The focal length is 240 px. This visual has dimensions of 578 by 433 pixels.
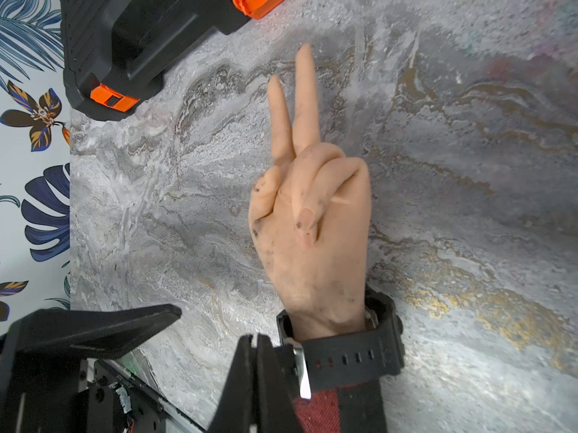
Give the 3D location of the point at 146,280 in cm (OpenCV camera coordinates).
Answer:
(-21.2, 8.8, 33.4)

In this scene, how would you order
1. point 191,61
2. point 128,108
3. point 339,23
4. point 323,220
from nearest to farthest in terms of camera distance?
point 323,220 < point 339,23 < point 191,61 < point 128,108

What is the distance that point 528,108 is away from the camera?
0.526 ft

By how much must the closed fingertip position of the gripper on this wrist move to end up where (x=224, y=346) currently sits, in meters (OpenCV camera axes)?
(-0.061, 0.086, 0.170)

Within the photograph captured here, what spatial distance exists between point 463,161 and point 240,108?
19.7 cm

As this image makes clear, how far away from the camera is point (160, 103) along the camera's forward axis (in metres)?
0.314

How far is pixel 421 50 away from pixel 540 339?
18.2 cm

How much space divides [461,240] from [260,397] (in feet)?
0.535

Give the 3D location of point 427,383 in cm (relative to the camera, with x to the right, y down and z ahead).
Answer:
(9.3, 10.7, 18.3)

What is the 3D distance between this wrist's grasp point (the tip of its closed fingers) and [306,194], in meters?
0.079

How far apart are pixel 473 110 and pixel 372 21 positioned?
0.097 m

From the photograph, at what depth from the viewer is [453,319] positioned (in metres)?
0.177

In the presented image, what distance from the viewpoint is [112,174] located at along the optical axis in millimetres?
377

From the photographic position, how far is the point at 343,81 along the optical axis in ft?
0.675

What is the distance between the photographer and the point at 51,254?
488mm

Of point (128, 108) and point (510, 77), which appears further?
point (128, 108)

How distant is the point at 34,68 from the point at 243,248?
643 mm

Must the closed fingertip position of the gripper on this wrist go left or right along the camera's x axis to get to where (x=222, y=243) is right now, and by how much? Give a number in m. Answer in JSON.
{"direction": "left", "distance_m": 0.063}

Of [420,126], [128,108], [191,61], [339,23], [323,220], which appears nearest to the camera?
[323,220]

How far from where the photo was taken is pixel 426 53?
0.594ft

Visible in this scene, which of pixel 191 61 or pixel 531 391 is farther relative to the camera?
pixel 191 61

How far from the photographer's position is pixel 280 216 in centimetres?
16.7

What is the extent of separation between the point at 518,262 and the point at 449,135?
0.266 ft

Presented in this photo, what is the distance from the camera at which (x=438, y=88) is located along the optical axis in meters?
0.179

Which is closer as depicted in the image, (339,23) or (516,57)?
(516,57)

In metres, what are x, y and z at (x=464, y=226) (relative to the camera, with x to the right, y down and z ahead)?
(0.111, 0.006, 0.173)

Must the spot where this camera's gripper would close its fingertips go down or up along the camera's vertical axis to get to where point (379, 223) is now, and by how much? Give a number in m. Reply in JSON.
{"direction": "up", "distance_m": 0.044}
